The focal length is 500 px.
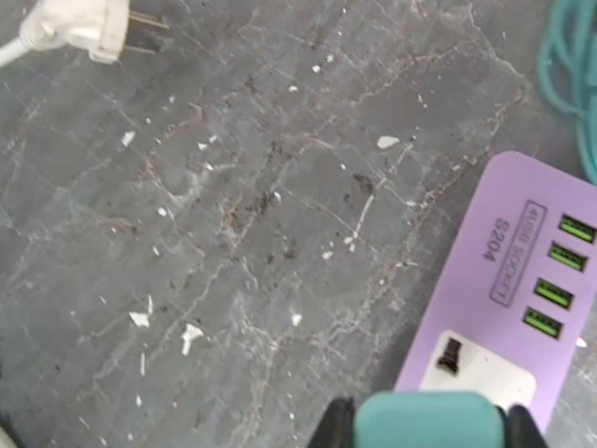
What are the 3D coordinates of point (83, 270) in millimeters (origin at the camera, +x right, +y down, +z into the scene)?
(-89, 16, 260)

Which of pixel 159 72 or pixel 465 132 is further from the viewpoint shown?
pixel 159 72

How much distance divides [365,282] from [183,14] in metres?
0.150

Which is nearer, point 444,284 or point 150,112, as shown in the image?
point 444,284

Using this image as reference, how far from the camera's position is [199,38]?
25.0 centimetres

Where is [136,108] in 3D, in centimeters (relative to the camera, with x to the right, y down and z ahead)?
(-7.2, -5.3, 25.9)

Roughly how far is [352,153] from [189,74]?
0.289ft

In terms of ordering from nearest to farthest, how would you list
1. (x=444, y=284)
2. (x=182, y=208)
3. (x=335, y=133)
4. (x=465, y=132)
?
(x=444, y=284) → (x=465, y=132) → (x=335, y=133) → (x=182, y=208)

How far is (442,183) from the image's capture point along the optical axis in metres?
0.201

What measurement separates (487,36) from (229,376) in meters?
0.171

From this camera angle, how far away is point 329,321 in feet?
0.708

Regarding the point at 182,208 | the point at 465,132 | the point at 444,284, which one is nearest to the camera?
the point at 444,284

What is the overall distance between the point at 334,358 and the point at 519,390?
0.078 metres

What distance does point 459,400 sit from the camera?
84 millimetres

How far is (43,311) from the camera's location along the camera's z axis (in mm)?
266

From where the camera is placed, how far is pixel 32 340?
0.874ft

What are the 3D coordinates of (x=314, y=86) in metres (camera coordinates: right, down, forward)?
(0.008, -0.058, 0.226)

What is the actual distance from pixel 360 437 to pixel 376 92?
0.156m

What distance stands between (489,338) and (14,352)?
208 millimetres

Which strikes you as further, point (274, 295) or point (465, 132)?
point (274, 295)

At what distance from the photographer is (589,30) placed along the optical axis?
0.179 m

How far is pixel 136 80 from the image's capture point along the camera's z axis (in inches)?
10.24

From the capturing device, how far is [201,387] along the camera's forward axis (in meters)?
0.234
